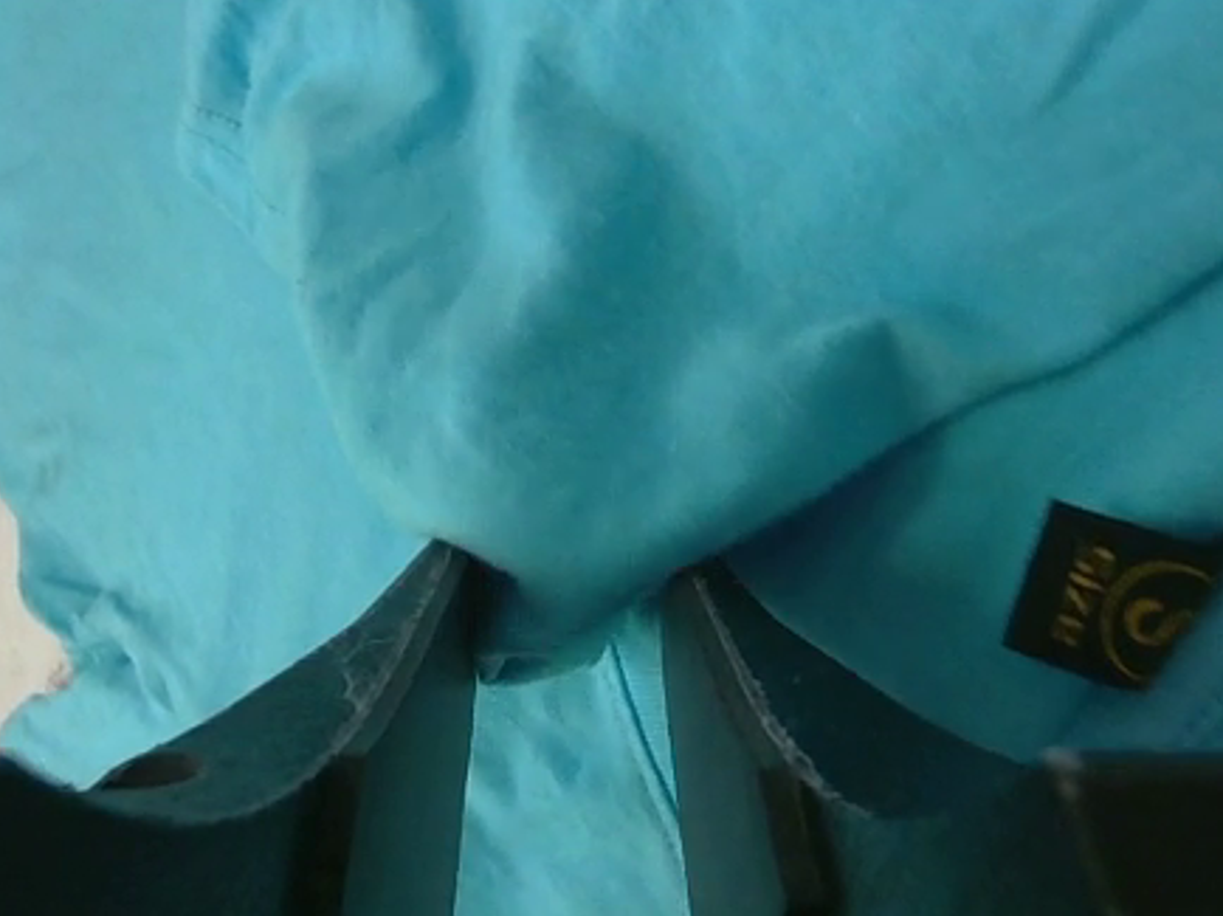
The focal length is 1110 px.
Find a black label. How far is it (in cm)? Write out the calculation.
Location: (1114, 593)
Endpoints: (1091, 676), (1143, 527)
Size in pixels = √((1143 − 1091)² + (676 − 527)²) = 158 px
Real size ≈ 1.6 cm
Distance from the camera = focal length × real size ÷ size in pixels = 1110 × 1.6 ÷ 158 = 11.2 cm
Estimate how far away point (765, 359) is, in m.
0.132
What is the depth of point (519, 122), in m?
0.152
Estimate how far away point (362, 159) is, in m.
0.170
